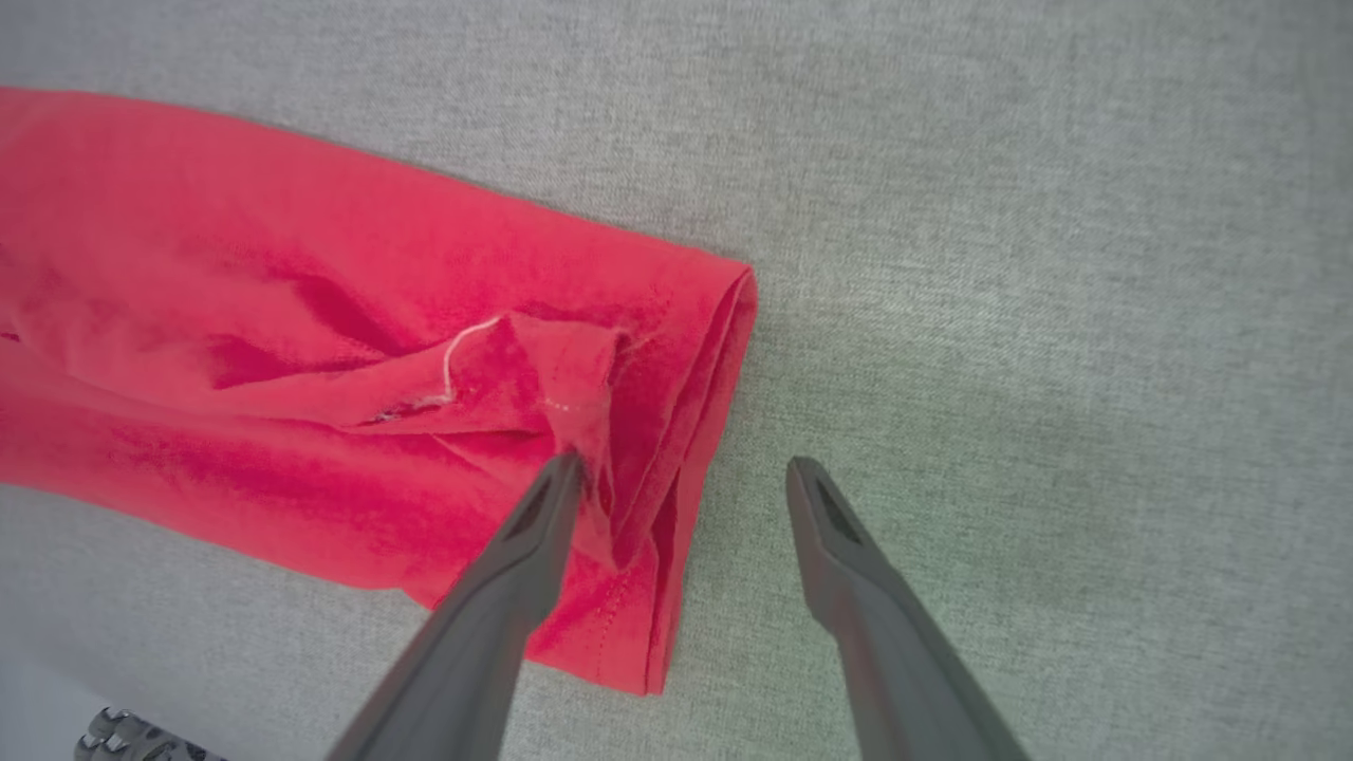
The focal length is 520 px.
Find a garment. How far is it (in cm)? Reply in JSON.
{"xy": [321, 334], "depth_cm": 14.0}
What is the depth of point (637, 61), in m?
0.138
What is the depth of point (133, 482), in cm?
16.1
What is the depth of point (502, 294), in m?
0.132
